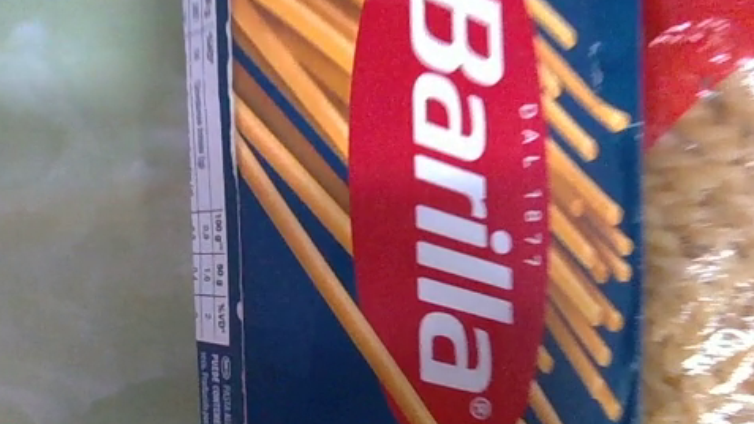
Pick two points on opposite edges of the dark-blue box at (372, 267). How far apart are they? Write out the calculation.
Physical span ~ 7.5 cm
Opposite edges: (195, 267), (639, 267)
Span in the image = 639 - 195 = 444 px
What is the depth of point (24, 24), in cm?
10.9
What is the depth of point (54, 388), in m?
0.113
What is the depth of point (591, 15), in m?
0.100
